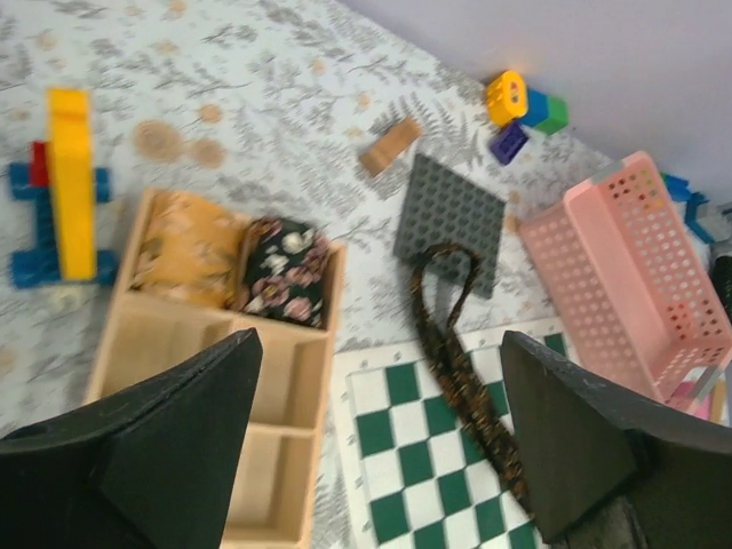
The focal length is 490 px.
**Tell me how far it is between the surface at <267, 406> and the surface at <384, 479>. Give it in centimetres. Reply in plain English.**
Roughly 12.9 centimetres in a straight line.

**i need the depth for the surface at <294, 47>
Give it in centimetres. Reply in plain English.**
Its depth is about 50.3 centimetres.

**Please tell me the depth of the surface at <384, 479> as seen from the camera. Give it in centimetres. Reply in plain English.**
It's 43.9 centimetres away.

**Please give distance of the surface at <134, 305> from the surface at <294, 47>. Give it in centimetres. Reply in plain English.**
I'd say 31.2 centimetres.

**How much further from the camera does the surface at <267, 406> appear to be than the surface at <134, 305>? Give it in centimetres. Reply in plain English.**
by 6.3 centimetres

